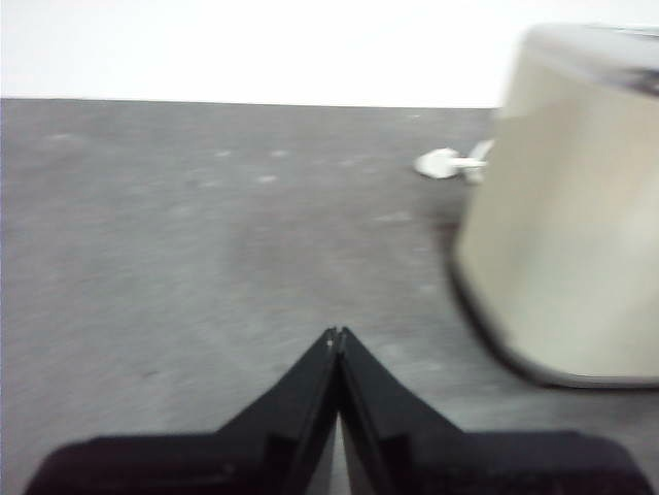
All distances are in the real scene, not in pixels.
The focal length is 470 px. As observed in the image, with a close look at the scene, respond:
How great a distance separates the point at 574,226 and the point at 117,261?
1.014 ft

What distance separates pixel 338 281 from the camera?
357 mm

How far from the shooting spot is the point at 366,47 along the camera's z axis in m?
0.697

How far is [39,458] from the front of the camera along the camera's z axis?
0.728 ft

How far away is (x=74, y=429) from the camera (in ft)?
0.776

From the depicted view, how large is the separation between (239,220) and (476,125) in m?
0.436

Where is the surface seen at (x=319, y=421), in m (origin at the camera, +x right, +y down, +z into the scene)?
(-0.004, 0.035, 0.094)

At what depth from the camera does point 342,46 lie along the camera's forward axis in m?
0.691

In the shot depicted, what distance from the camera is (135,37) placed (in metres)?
0.640

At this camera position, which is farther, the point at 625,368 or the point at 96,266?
the point at 96,266

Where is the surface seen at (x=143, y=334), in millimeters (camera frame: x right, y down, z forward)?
(-122, 54, 295)

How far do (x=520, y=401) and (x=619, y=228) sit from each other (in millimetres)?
117

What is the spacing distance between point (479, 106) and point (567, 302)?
0.609 m

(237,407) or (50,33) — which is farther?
(50,33)

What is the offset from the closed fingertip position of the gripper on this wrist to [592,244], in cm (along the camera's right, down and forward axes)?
(12.1, -2.8, 9.1)

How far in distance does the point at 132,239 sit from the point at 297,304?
155mm

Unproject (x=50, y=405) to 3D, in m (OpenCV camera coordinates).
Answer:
(-0.150, 0.083, 0.246)

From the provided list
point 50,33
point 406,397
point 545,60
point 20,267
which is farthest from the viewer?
point 50,33

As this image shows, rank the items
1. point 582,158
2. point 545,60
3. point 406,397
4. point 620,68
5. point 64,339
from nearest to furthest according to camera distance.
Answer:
point 406,397 → point 620,68 → point 582,158 → point 545,60 → point 64,339

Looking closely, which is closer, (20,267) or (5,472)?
(5,472)

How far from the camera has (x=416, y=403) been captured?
88 millimetres

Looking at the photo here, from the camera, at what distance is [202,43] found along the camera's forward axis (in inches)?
25.93

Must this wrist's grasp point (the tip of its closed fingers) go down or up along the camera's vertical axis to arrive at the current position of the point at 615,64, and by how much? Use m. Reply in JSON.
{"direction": "up", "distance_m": 0.102}

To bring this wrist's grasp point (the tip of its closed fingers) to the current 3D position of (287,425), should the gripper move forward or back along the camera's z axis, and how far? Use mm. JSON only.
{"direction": "back", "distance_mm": 52}

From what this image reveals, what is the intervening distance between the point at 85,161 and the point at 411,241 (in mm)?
352

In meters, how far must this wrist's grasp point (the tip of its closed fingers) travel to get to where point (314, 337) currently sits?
0.175

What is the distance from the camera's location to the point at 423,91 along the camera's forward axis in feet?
2.455
